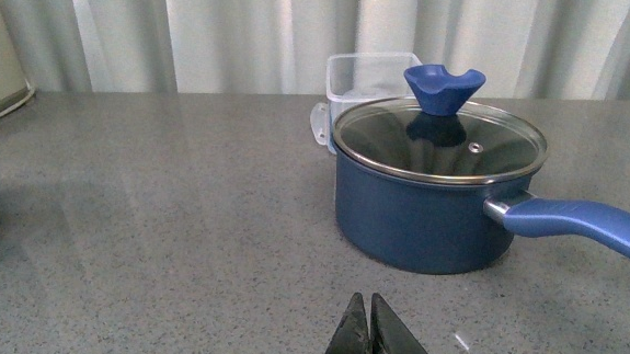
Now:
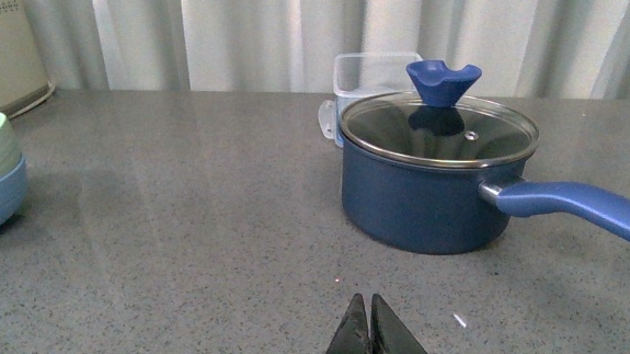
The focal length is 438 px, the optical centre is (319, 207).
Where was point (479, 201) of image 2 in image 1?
[484, 219]
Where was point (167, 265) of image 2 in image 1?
[146, 289]
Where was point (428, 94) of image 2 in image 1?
[428, 102]
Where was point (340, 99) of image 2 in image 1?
[333, 103]
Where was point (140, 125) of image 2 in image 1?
[123, 131]
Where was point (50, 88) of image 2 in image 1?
[30, 90]
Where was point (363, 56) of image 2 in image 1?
[357, 56]
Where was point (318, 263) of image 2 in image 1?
[310, 285]
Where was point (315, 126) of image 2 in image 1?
[307, 131]
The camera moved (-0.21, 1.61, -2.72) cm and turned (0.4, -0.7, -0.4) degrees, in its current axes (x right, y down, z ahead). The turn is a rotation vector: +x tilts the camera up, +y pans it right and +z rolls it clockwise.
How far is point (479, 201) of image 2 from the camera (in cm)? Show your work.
Match in image 1: (484, 219)
Lens distortion: small
With the camera's turn undone = (484, 219) rotated by (-0.4, 0.7, 0.4) degrees = (490, 223)
Shift in y = 223 - 201 = 22 px
Pixels from centre = 223 - 207 = 16 px
Depth = (focal length * move down - pixels from centre * move ahead) / shift = (438 * 1.61 - 16 * (-2.72)) / 22 = (705.18 - (-43.52)) / 22 = 748.7 / 22 = 34.0 cm
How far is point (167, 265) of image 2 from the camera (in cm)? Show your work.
Match in image 1: (146, 289)
Lens distortion: small
With the camera's turn undone = (146, 289) rotated by (-0.4, 0.7, 0.4) degrees = (151, 291)
Shift in y = 291 - 265 = 26 px
Pixels from centre = 291 - 207 = 84 px
Depth = (focal length * move down - pixels from centre * move ahead) / shift = (438 * 1.61 - 84 * (-2.72)) / 26 = (705.18 - (-228.48)) / 26 = 933.66 / 26 = 35.9 cm
